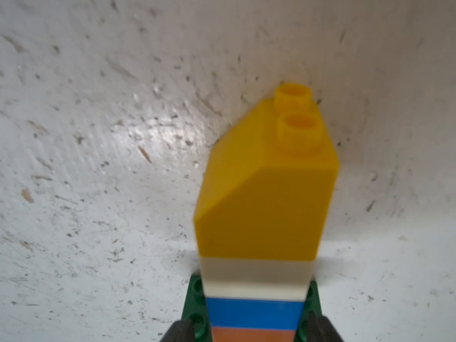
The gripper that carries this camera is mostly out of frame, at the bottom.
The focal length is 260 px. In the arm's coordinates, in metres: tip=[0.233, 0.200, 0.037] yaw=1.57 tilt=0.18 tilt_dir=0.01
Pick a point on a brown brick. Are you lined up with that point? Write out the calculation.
Brown brick: at (253, 338)
Going straight down, the gripper lands at: (247, 321)
Offset right in the picture: about 0.002 m
Offset up in the picture: about -0.012 m
Picture right, in the arm's axes = (cos(yaw), sin(yaw)) = (cos(1.57), sin(1.57)) = (0.001, 1.000)
Picture up, in the arm's axes = (-sin(yaw), cos(yaw)) = (-1.000, 0.001)
Move = offset right * picture right + offset up * picture up = 0.002 * (0.001, 1.000) + (-0.012) * (-1.000, 0.001) = (0.012, 0.002) m
Target = tip + move = (0.233, 0.200) + (0.012, 0.002) = (0.245, 0.202) m
Distance to move = sqrt(0.012^2 + 0.002^2) = 0.012 m
Lined up (within 0.02 m)? 0.012 < 0.02, so yes
